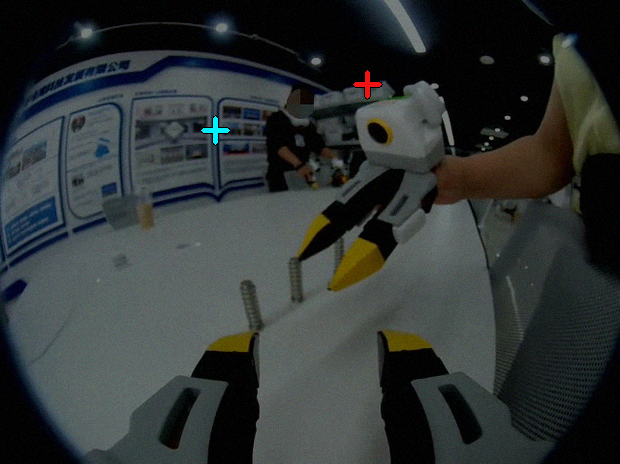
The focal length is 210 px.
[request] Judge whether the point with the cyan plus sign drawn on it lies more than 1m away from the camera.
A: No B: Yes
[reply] B
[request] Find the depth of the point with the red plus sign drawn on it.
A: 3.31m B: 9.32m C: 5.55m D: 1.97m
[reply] D
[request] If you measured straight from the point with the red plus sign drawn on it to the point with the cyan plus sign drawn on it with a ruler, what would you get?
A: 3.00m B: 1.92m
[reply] B
